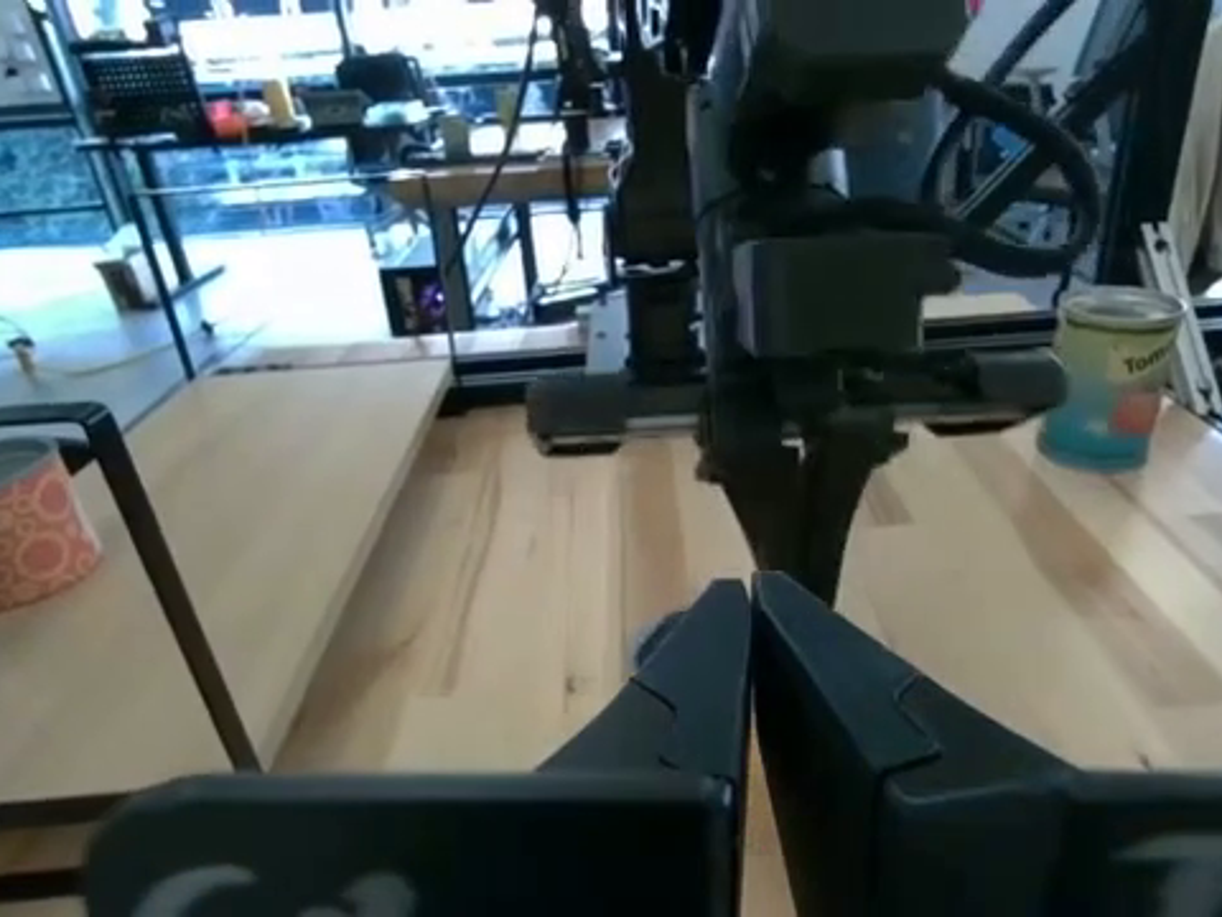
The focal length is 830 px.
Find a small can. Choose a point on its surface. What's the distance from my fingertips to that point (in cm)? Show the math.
Where the fingertips would meet: pixel (744, 610), depth ≈ 11.0 cm
Small can: pixel (1121, 319), depth ≈ 47.0 cm
Forward = object depth - fingertip depth = 47.0 - 11.0 = 36.0 cm
Right of the fingertips ≈ 25.0 cm
Down from the fingertips ≈ -10.3 cm
Total distance = √(forward² + right² + down²) = √(36.0² + 25.0² + (-10.3)²) = 45.0 cm
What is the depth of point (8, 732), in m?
0.30
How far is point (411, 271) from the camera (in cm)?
240.1
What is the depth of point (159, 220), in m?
3.63
